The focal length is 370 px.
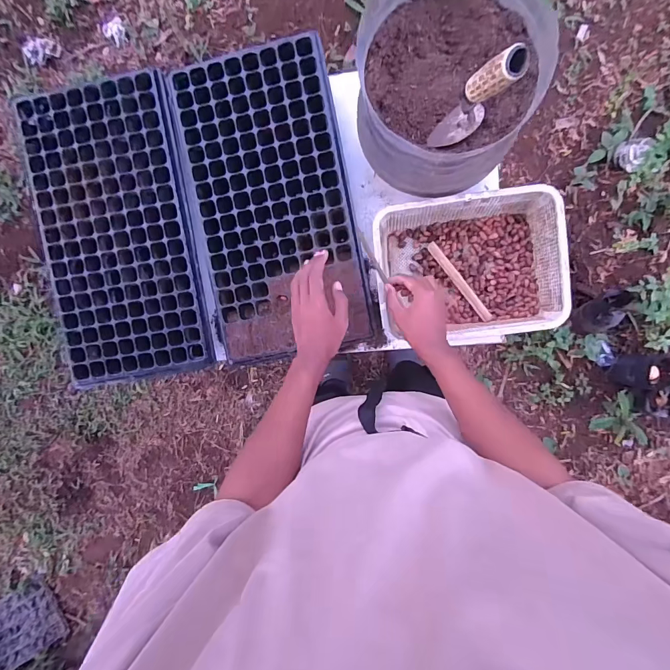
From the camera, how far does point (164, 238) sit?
0.66 meters

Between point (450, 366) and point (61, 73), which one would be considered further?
point (61, 73)

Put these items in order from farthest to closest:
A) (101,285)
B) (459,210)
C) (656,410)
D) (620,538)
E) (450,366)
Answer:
1. (656,410)
2. (101,285)
3. (459,210)
4. (450,366)
5. (620,538)

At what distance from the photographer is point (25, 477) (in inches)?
64.50

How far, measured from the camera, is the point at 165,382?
59.91 inches

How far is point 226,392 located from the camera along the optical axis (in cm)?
150.0

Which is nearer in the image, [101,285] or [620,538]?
[620,538]

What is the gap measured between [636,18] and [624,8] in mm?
53

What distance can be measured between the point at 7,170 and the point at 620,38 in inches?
89.99

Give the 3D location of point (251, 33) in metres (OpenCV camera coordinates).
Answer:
(-0.288, -1.027, 1.306)

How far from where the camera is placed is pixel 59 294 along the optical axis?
0.68 m

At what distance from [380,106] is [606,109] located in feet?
4.09

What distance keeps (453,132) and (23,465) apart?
2114mm

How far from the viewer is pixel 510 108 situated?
1.683ft

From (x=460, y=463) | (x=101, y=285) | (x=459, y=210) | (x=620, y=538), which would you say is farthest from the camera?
(x=101, y=285)

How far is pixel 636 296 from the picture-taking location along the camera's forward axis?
1175 millimetres

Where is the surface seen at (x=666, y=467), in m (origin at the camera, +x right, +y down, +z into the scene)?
(1.192, 0.481, 1.328)

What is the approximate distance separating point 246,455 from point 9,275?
171.7 cm

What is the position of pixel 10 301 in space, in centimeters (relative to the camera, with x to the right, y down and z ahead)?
(-135.8, -13.7, 153.9)

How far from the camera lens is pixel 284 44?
645 mm

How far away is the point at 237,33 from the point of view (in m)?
1.32

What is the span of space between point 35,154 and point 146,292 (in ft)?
0.99

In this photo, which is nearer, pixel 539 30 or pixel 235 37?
pixel 539 30
